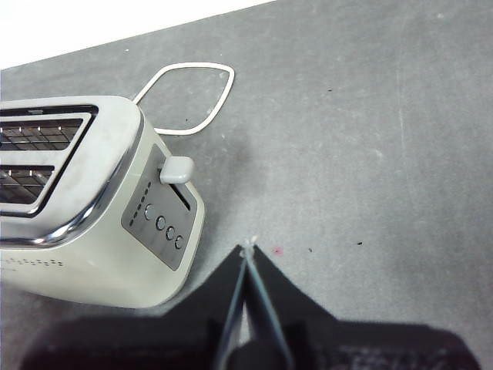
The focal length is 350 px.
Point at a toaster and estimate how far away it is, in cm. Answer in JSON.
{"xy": [102, 210], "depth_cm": 25.3}
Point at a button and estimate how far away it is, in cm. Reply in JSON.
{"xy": [159, 223], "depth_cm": 31.5}
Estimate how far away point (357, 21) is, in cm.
58.4
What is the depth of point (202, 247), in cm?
41.2
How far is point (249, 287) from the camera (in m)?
0.11
